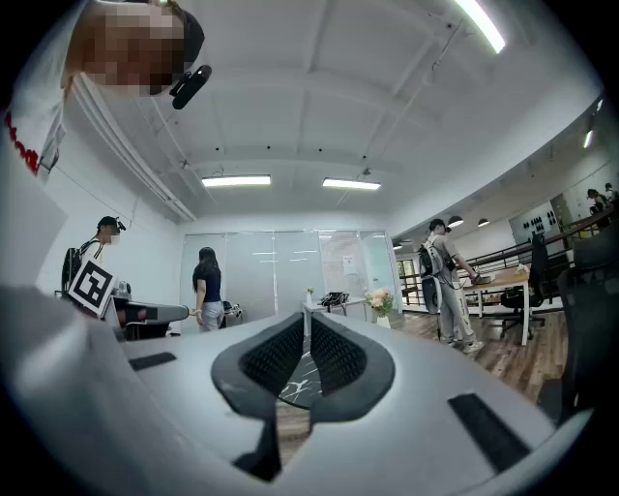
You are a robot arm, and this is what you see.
Under 1.1 m from the camera, the surface at column 284, row 138?
=> no
The surface at column 338, row 202 is how far from the camera? [m] Digits only.
=> 3.77
How far is the surface at column 368, row 127 from me, looking through this camera? [m] Digits only.
=> 2.32
What's the depth of the surface at column 301, row 202 in this frame? [m] Digits only.
=> 3.80
i need the depth for the surface at column 255, row 272
[m] Digits only.
=> 3.05
So how far away from us is the surface at column 295, row 298 in this picture? [m] Digits only.
=> 3.07
depth of the surface at column 222, row 222
[m] Digits only.
=> 3.21
